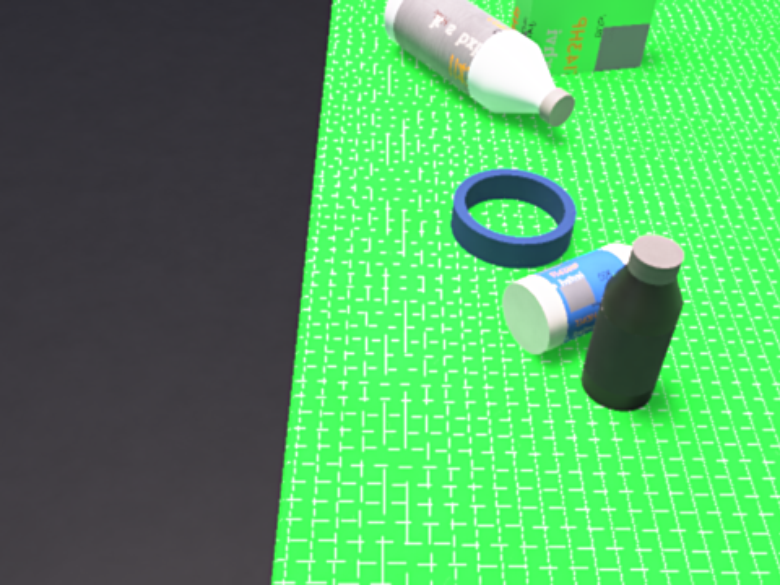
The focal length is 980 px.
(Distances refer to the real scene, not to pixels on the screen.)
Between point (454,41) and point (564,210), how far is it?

around 21 centimetres

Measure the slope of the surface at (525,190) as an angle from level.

around 90°

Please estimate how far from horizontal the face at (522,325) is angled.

around 90°

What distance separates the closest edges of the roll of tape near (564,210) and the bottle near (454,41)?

around 7 centimetres

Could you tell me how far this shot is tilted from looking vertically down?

around 48°

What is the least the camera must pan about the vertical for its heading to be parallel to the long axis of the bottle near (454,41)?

around 39°

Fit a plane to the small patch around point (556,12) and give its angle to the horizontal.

around 90°

